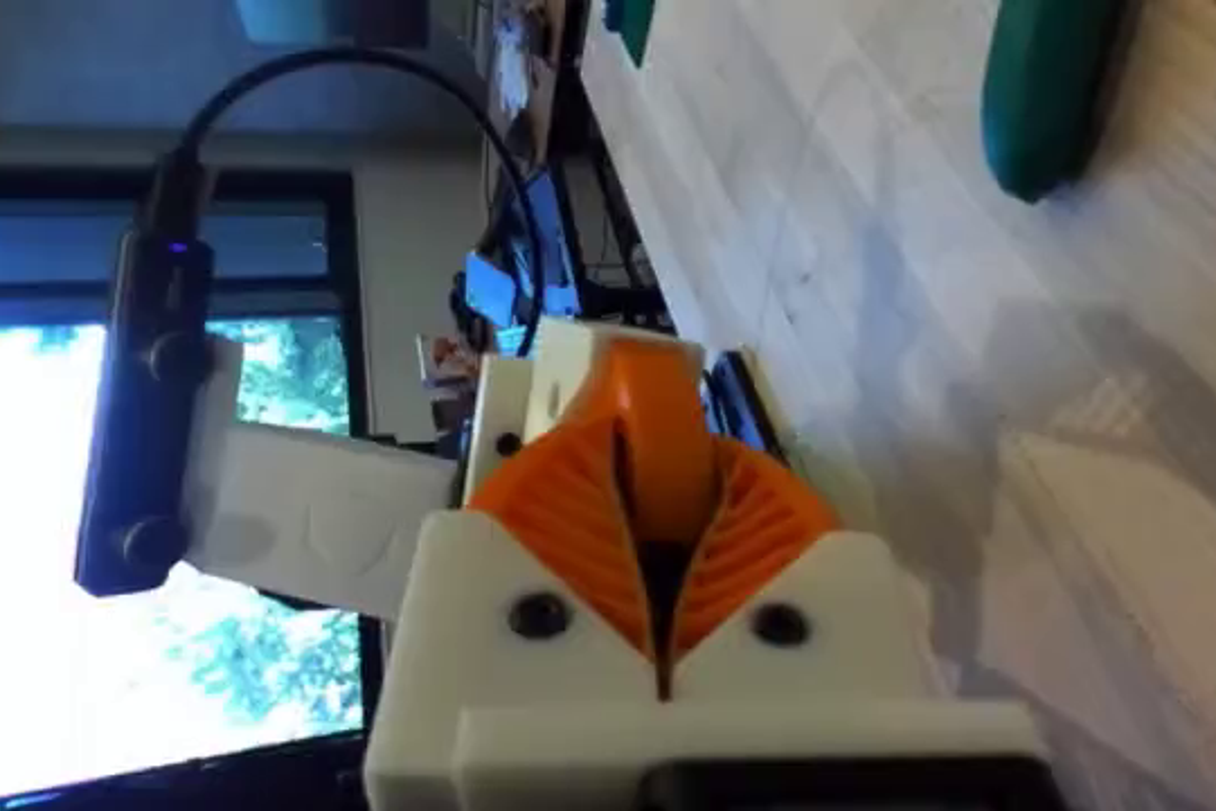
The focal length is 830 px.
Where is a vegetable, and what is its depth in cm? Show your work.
Position in the image: (1048, 93)
Edges: (984, 83), (1103, 107)
Size in pixels = √((1103 − 984)² + (107 − 83)²) = 121 px
Physical size ≈ 3.7 cm
Depth = focal length × physical size / size in pixels = 830 × 3.7 / 121 = 25.4 cm
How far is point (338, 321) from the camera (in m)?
2.365
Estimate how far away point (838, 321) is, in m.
0.406
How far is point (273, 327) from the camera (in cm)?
229.6
